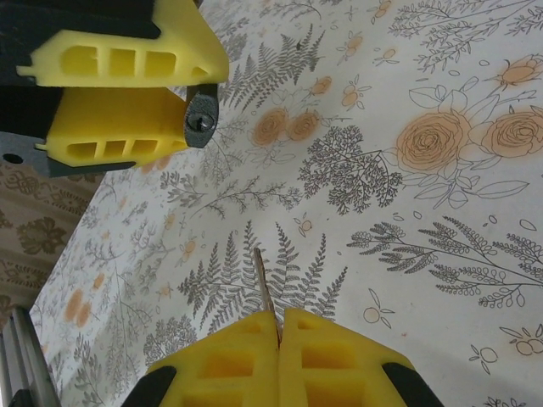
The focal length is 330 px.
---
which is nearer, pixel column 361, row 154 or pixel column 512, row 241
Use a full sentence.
Looking at pixel column 361, row 154 and pixel column 512, row 241, the camera sits closer to pixel column 512, row 241.

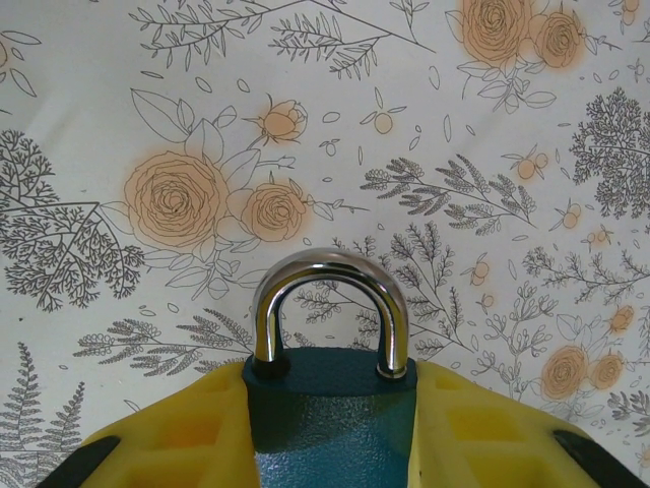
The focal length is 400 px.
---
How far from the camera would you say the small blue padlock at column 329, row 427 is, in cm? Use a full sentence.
The distance between the lens and the small blue padlock at column 329, row 427 is 7.8 cm.

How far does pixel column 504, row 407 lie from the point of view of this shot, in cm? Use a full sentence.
The depth at pixel column 504, row 407 is 7.0 cm.

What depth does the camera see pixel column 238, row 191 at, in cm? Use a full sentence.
Pixel column 238, row 191 sits 17.0 cm from the camera.

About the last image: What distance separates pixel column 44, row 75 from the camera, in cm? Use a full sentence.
The camera sees pixel column 44, row 75 at a depth of 14.1 cm.

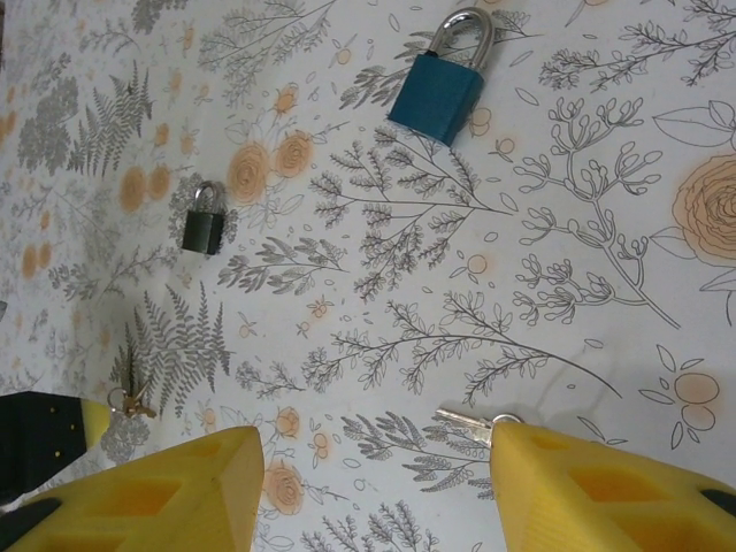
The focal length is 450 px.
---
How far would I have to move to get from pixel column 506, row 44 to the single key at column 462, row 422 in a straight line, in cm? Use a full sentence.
Between pixel column 506, row 44 and the single key at column 462, row 422, the distance is 17.5 cm.

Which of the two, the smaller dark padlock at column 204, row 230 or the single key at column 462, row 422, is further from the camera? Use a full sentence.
Of the pair the smaller dark padlock at column 204, row 230 and the single key at column 462, row 422, the one farther out is the smaller dark padlock.

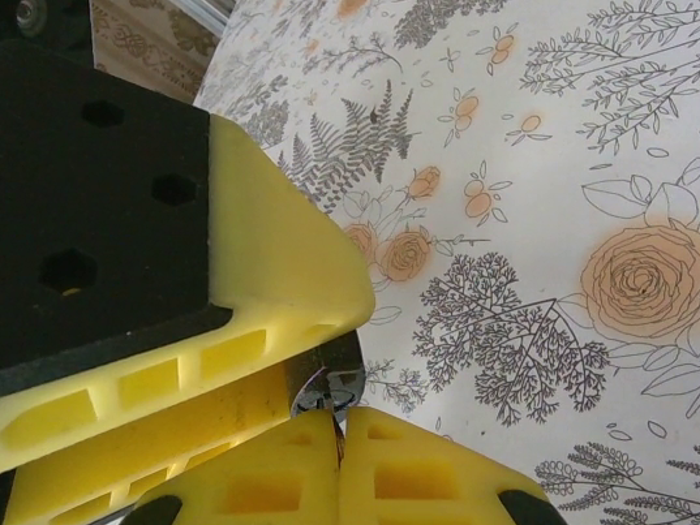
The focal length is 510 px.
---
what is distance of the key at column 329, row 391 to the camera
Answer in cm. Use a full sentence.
From the lens, the key at column 329, row 391 is about 9.0 cm away.

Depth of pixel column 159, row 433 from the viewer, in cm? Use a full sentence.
The distance from the camera to pixel column 159, row 433 is 9.3 cm.

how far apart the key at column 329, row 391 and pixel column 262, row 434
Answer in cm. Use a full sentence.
The Euclidean distance from the key at column 329, row 391 to pixel column 262, row 434 measures 1.4 cm.

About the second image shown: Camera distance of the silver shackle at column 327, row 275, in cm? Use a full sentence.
From the lens, the silver shackle at column 327, row 275 is about 8.0 cm away.

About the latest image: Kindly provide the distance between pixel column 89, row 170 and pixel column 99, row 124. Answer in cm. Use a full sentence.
A string stretched from pixel column 89, row 170 to pixel column 99, row 124 would measure 1.3 cm.

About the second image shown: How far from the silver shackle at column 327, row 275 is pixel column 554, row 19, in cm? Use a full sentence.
From pixel column 554, row 19 to the silver shackle at column 327, row 275 it is 20.8 cm.

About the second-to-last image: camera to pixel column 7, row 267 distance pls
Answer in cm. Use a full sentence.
The estimated depth of pixel column 7, row 267 from the camera is 53.1 cm.

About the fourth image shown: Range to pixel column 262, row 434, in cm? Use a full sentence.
The camera is separated from pixel column 262, row 434 by 8.2 cm.

